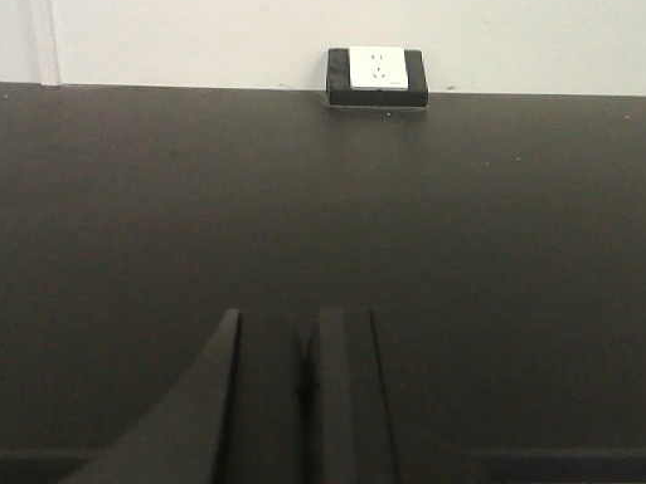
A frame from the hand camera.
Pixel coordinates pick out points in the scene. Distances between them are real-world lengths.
- measured distance the point at (481, 84) to the point at (344, 184): 46cm.
- closer to viewer the point at (4, 318) vs the point at (481, 84): The point at (4, 318).
- the point at (110, 472) distance to camera: 7cm.
